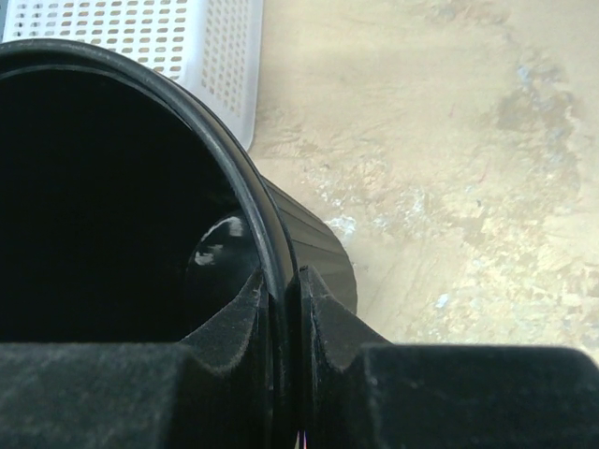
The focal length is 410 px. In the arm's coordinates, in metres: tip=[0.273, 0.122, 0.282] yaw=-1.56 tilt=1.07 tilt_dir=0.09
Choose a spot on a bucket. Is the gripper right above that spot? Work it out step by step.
Bucket: at (88, 217)
Spot straight below the gripper: (285, 272)
Offset right in the image ≈ -0.133 m
Offset up in the image ≈ 0.038 m
Image right, in the arm's axes = (cos(yaw), sin(yaw)) = (cos(-1.56), sin(-1.56)) = (0.011, -1.000)
Image up, in the arm's axes = (-sin(yaw), cos(yaw)) = (1.000, 0.011)
Move = offset right × image right + offset up × image up = -0.133 × (0.011, -1.000) + 0.038 × (1.000, 0.011) = (0.037, 0.133) m
Goal = tip + move = (0.273, 0.122) + (0.037, 0.133) = (0.310, 0.255) m
Length of the move = √(0.037² + 0.133²) = 0.138 m
Lined up (within 0.02 m)? 0.138 ≥ 0.02, so no
